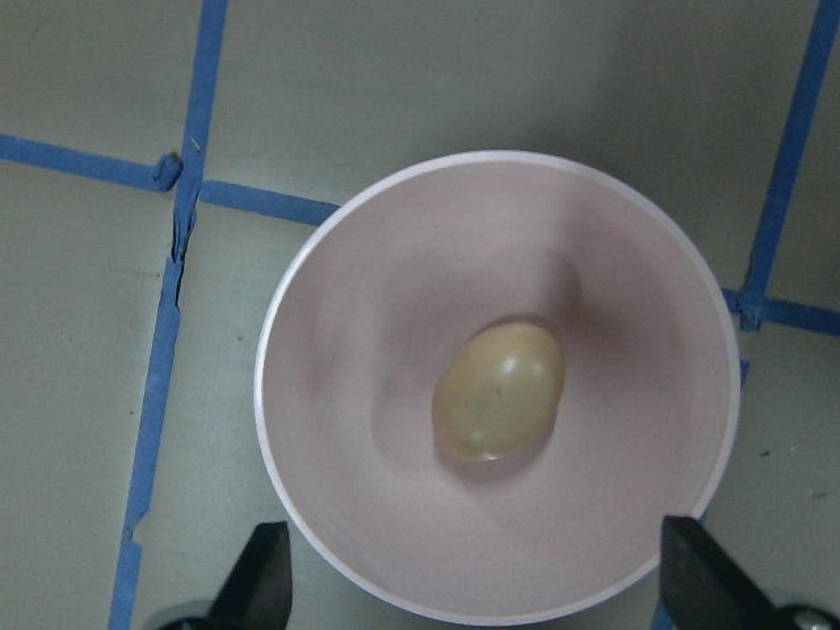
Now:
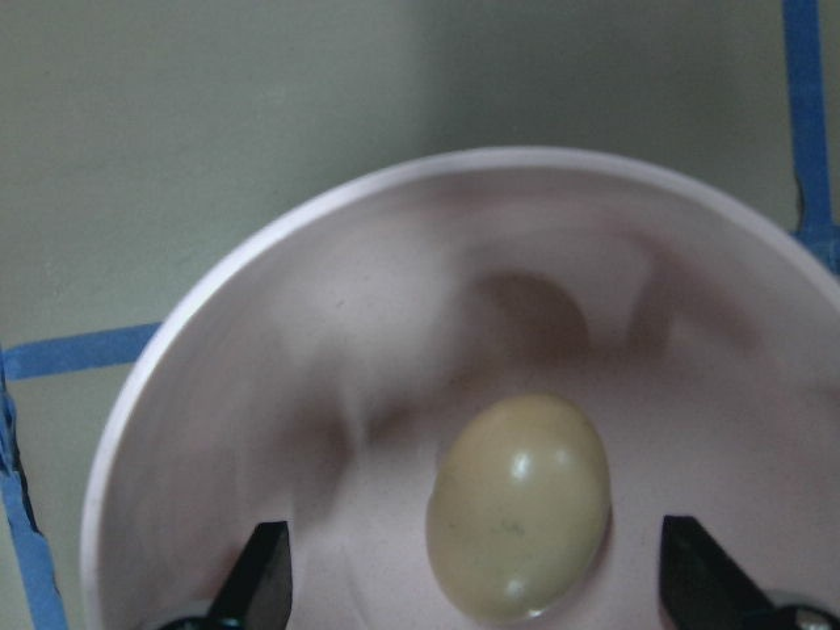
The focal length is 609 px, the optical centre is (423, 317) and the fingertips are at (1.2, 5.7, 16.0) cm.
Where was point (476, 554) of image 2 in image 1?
[462, 409]
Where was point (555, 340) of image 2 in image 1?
[557, 302]
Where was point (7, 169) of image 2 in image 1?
[251, 65]
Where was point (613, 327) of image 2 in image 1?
[598, 306]
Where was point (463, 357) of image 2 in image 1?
[496, 293]
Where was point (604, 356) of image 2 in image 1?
[586, 323]
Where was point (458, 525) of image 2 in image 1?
[457, 389]
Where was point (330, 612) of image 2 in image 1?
[355, 422]
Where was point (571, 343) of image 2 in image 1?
[567, 307]
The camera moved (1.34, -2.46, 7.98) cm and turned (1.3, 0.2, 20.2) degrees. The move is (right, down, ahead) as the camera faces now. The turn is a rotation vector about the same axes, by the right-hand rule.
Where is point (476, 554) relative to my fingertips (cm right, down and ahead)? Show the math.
Same point in image 1: (462, 409)
Lens distortion: small
With the camera's turn undone = (462, 409) rotated by (-1.3, -0.2, -20.2) degrees = (492, 404)
Disparity in y = 404 - 554 = -150 px
Pixels from centre = 404 - 317 = 87 px
Depth = (focal length * move down - pixels from centre * move ahead) / disparity = (609 * (-2.46) - 87 * 7.98) / (-150) = (-1498.14 - 694.26) / (-150) = -2192.4 / (-150) = 14.6 cm
Right of the camera = (x - centre x) * depth / focal length = (476 - 423) * 14.6 / 609 = 1.3 cm
Down from the camera = (y - centre y) * depth / focal length = (554 - 317) * 14.6 / 609 = 5.7 cm
Offset = (right, down, depth) - fingertips = (1.3, 5.7, 14.6) - (1.2, 5.7, 16.0) = (0.1, 0.0, -1.4) cm
Between the fingers? yes
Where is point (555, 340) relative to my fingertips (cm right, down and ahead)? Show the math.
Same point in image 1: (557, 302)
Lens distortion: small
With the camera's turn undone = (557, 302) rotated by (-1.3, -0.2, -20.2) degrees = (544, 271)
Disparity in y = 271 - 340 = -69 px
Pixels from centre = 271 - 317 = -46 px
Depth = (focal length * move down - pixels from centre * move ahead) / disparity = (609 * (-2.46) - (-46) * 7.98) / (-69) = (-1498.14 - (-367.08)) / (-69) = -1131.06 / (-69) = 16.4 cm
Right of the camera = (x - centre x) * depth / focal length = (555 - 423) * 16.4 / 609 = 3.6 cm
Down from the camera = (y - centre y) * depth / focal length = (340 - 317) * 16.4 / 609 = 0.6 cm
Offset = (right, down, depth) - fingertips = (3.6, 0.6, 16.4) - (1.2, 5.7, 16.0) = (2.4, -5.1, 0.4) cm
Between the fingers? no
